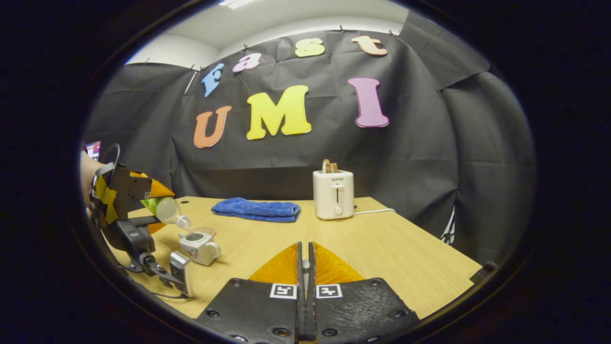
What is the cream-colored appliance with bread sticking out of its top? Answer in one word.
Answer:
Toaster
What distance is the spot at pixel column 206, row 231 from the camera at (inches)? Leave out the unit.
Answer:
13.8
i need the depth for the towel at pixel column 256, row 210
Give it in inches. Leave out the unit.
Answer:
19.5
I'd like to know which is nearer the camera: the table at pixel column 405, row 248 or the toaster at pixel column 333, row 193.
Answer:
table
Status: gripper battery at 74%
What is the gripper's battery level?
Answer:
The gripper's battery level is 74%.
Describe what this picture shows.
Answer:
A gripper with orange fingers reaches over a light wooden table holding a white appliance and a folded blue cloth, with colorful letters on a black curtain behind it.
